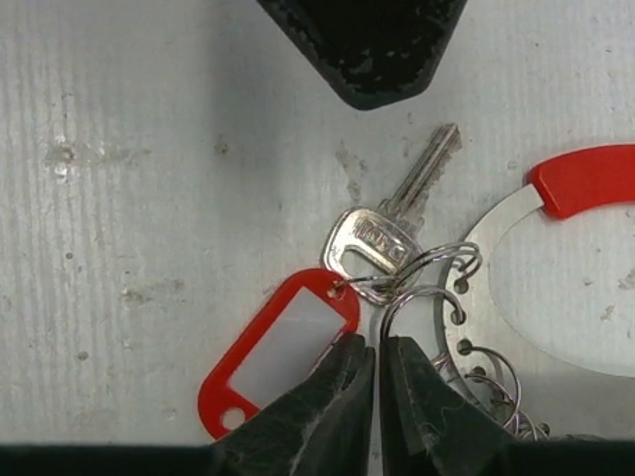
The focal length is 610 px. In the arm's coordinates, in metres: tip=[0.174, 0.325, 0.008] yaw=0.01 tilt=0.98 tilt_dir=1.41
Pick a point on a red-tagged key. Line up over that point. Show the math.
Red-tagged key: at (307, 315)
Spot straight below the gripper: (370, 349)
Gap right in the picture ≈ -0.016 m
Gap up in the picture ≈ 0.008 m
Picture right, in the arm's axes = (cos(yaw), sin(yaw)) = (cos(0.01), sin(0.01)) = (1.000, 0.010)
Picture up, in the arm's axes = (-sin(yaw), cos(yaw)) = (-0.010, 1.000)
Move = gap right * picture right + gap up * picture up = -0.016 * (1.000, 0.010) + 0.008 * (-0.010, 1.000) = (-0.016, 0.008) m
Target = tip + move = (0.174, 0.325) + (-0.016, 0.008) = (0.158, 0.333) m
Distance to move = sqrt((-0.016)^2 + 0.008^2) = 0.018 m
Lined up already (within 0.02 m)? 0.018 < 0.02, so yes
